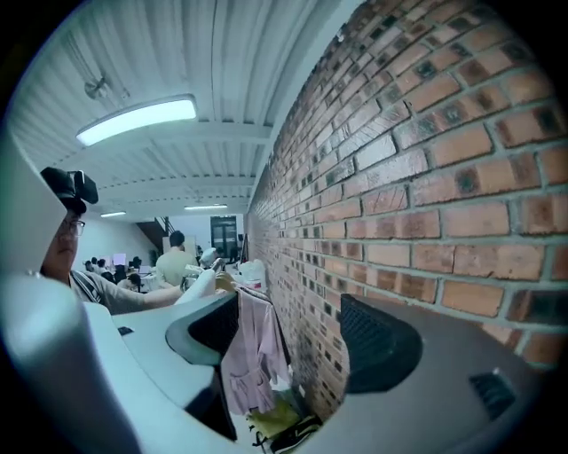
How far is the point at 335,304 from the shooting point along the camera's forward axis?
0.427m

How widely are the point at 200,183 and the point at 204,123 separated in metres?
1.475

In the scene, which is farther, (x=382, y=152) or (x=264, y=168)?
(x=264, y=168)

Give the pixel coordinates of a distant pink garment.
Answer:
(253, 355)

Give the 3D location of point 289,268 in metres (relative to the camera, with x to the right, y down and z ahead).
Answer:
(0.011, 0.246, 0.843)

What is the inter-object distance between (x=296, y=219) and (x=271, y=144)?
2.891 ft

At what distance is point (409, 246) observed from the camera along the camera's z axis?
209mm

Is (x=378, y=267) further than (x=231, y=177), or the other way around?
(x=231, y=177)

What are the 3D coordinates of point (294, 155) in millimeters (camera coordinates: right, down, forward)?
(34, -413, 693)

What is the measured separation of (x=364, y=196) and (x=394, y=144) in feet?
0.467

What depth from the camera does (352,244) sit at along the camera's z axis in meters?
0.361

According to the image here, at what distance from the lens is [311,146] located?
518 mm

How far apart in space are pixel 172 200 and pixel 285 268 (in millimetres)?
3924

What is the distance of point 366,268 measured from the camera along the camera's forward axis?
0.314m

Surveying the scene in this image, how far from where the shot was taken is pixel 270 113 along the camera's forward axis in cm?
111.3

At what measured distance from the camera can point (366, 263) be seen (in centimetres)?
31.6

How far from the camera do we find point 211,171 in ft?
6.987

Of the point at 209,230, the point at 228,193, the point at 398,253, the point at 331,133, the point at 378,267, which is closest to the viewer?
the point at 398,253
